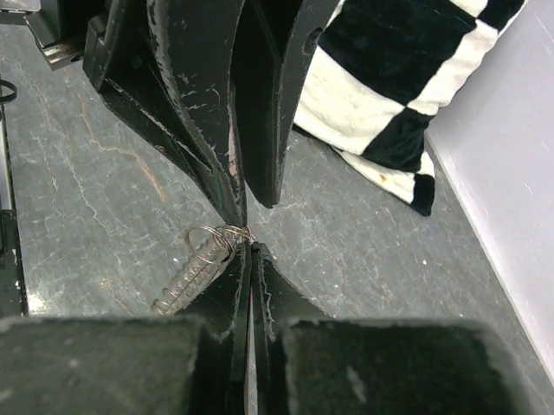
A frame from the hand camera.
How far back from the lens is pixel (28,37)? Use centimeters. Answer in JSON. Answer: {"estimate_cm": 48.7}
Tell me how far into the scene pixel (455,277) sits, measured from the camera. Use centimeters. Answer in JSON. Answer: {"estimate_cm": 62.8}
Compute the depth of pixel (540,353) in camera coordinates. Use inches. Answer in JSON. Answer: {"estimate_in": 25.1}
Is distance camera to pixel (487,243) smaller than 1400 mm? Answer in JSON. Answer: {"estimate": true}
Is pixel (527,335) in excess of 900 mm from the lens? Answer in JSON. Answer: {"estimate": false}
